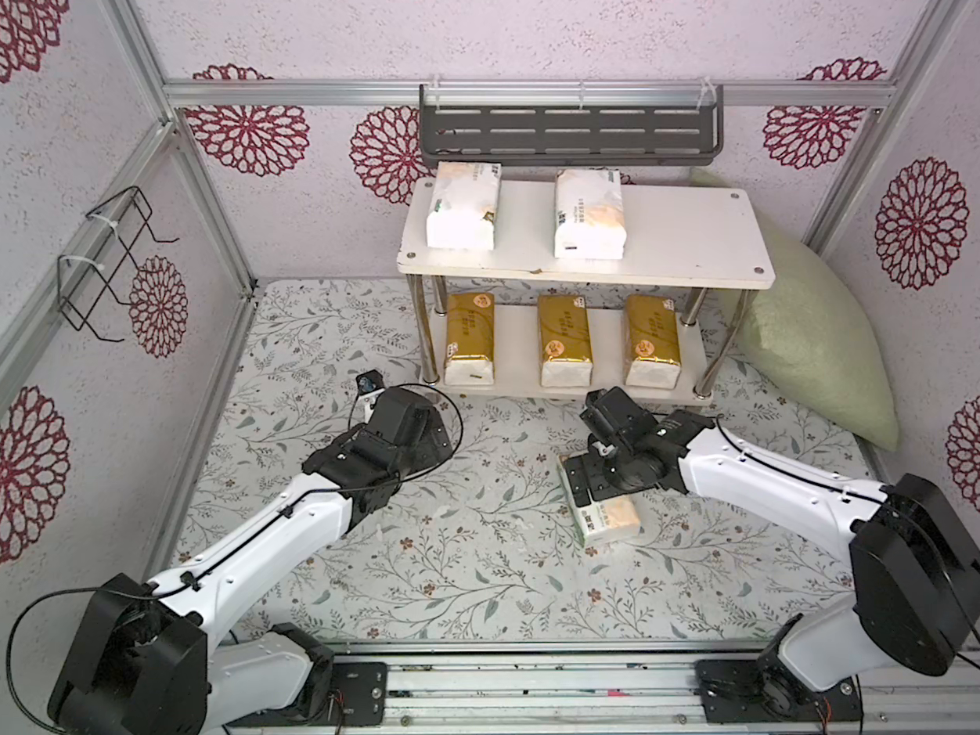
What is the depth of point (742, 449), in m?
0.571
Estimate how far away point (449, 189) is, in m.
0.792
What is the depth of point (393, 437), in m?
0.645
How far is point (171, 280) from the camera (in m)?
1.014
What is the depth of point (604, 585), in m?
0.848
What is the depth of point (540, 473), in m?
0.962
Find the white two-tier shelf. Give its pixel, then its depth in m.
(657, 321), 0.986 m
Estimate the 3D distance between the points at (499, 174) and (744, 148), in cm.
51.6
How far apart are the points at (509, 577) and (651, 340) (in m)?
0.431
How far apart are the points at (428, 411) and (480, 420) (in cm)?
35.6
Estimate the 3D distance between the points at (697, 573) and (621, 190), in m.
0.566
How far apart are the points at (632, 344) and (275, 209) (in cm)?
73.0
